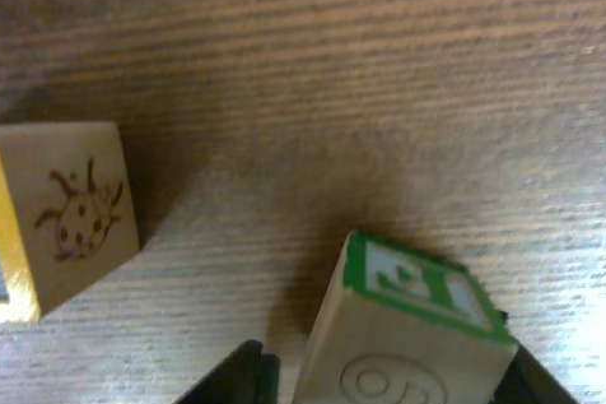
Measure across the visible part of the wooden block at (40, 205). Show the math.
Actual size ≈ 3.1 cm
Endpoints: (38, 125), (44, 313)
Size in the image = √((44 − 38)² + (313 − 125)²) = 188 px
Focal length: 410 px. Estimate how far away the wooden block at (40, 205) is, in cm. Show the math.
Depth = focal length × actual size / size in the image = 410 × 3.1 / 188 = 6.8 cm
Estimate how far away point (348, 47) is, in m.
0.082
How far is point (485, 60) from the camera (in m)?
0.082
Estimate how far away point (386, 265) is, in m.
0.081
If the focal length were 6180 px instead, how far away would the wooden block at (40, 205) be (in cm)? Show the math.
Depth = focal length × actual size / size in the image = 6180 × 3.1 / 188 = 101.9 cm
